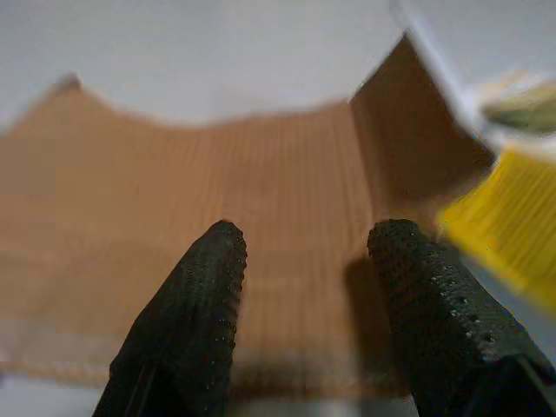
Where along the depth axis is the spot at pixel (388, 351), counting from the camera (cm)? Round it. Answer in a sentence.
The camera is separated from the spot at pixel (388, 351) by 9 cm.
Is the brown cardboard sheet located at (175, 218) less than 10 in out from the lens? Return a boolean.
true
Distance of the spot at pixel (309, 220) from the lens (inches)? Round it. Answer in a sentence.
In camera coordinates, the spot at pixel (309, 220) has a depth of 5 in.
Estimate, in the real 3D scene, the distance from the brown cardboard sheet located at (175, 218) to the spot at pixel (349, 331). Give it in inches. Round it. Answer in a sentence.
The 3D distance between the brown cardboard sheet located at (175, 218) and the spot at pixel (349, 331) comes to 3 in.
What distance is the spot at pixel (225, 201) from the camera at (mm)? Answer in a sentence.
The range from the camera to the spot at pixel (225, 201) is 141 mm.
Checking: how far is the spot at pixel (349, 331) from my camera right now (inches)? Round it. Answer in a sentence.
From the viewpoint of this photo, the spot at pixel (349, 331) is 4 in away.
